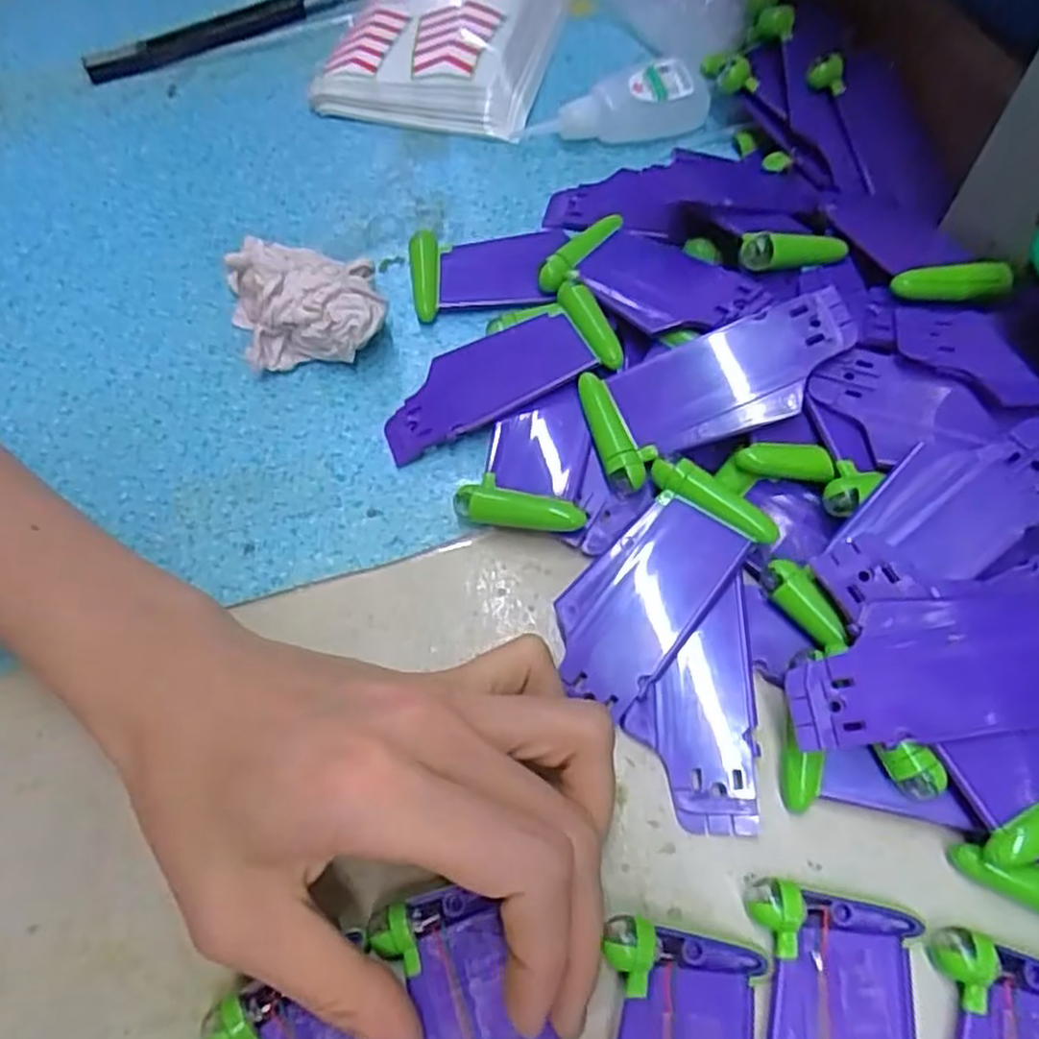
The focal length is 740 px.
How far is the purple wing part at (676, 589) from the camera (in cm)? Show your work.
Opposite edges: (723, 486), (573, 695)
Physical size ≈ 8.0 cm
Apparent size = √((723 - 573)² + (695 - 486)²) = 257 px
Distance = focal length × physical size / apparent size = 740 × 8.0 / 257 = 23.0 cm
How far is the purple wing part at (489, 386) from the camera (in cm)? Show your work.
Opposite edges: (384, 431), (612, 327)
Physical size ≈ 9.2 cm
Apparent size = √((612 - 384)² + (431 - 327)²) = 251 px
Distance = focal length × physical size / apparent size = 740 × 9.2 / 251 = 27.1 cm
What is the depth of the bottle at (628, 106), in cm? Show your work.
Opposite edges: (523, 132), (709, 91)
Physical size ≈ 8.6 cm
Apparent size = √((709 - 523)² + (132 - 91)²) = 190 px
Distance = focal length × physical size / apparent size = 740 × 8.6 / 190 = 33.5 cm
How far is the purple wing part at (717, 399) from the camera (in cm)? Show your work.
Opposite edges: (591, 436), (858, 338)
Physical size ≈ 9.5 cm
Apparent size = √((858 - 591)² + (436 - 338)²) = 284 px
Distance = focal length × physical size / apparent size = 740 × 9.5 / 284 = 24.8 cm
